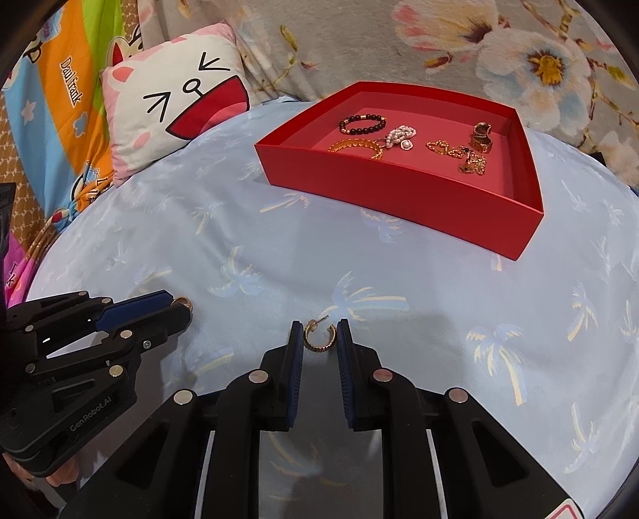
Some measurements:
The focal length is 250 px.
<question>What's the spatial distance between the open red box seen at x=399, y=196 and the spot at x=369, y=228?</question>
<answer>3.3 cm</answer>
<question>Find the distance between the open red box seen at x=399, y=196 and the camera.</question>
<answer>16.6 cm</answer>
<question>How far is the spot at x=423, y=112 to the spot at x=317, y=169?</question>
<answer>24.0 cm</answer>
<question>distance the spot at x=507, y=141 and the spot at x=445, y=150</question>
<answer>12.0 cm</answer>
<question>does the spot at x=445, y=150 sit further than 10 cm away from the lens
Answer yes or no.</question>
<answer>yes</answer>
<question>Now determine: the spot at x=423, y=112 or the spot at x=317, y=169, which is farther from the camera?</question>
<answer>the spot at x=423, y=112</answer>
